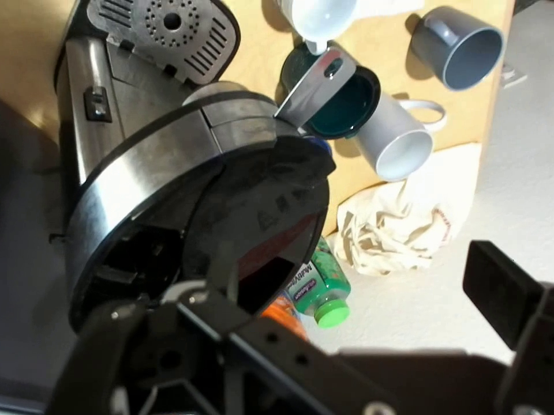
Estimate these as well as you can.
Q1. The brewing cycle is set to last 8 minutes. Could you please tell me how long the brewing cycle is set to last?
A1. The brewing cycle is set to last 8 minutes.

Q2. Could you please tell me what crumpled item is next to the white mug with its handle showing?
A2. A pale cloth.

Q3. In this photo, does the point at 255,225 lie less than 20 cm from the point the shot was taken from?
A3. no

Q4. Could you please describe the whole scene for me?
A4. A silver and black appliance that looks like a coffee machine stands on a light wood-coloured surface, with several mugs grouped beside it. A crumpled pale cloth and a green bottle are also nearby. Dark gripper parts show along the bottom and right edges of the view.

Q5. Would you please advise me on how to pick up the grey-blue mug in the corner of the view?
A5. Please grasp it gently by its handle or around its sides, keeping it steady in case there is liquid inside.

